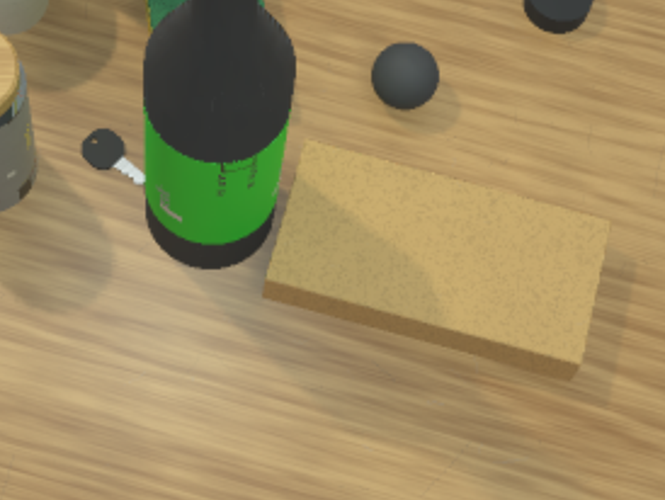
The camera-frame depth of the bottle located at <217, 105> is 0.88 m.
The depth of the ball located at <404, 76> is 1.08 m.
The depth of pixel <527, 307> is 1.04 m.
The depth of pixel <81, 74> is 1.11 m.
